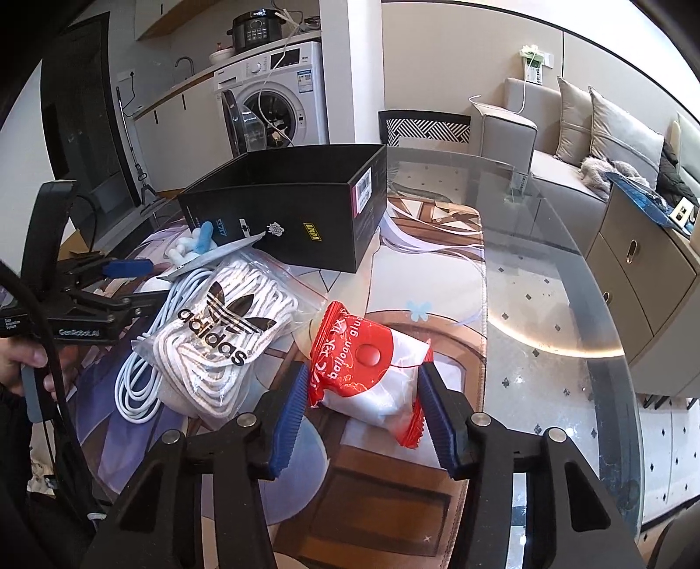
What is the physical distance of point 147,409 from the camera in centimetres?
12.2

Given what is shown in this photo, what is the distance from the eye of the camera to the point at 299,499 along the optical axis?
0.328 ft

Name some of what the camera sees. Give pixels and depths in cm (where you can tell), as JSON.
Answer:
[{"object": "open black box", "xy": [284, 219], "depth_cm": 18.9}, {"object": "coiled white cable", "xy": [131, 384]}]

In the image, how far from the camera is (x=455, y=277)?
20.1 cm

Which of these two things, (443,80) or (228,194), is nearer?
(228,194)

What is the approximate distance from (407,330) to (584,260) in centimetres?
23.3

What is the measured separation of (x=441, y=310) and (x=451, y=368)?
4.5 cm

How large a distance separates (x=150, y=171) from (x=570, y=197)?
276.8cm

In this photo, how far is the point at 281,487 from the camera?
0.341 feet

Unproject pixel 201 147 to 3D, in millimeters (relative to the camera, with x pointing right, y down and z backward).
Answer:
(-1061, -1019, -1299)

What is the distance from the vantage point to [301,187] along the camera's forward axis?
16.6cm

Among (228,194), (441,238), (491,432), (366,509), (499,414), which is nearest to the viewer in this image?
(491,432)

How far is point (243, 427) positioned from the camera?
0.228 feet

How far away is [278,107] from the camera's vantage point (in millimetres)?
950

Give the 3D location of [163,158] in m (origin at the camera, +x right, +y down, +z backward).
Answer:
(-1.543, -1.121, -1.416)

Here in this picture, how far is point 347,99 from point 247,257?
1.101 m

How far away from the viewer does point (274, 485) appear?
104 mm

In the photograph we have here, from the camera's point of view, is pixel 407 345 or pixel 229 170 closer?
pixel 407 345
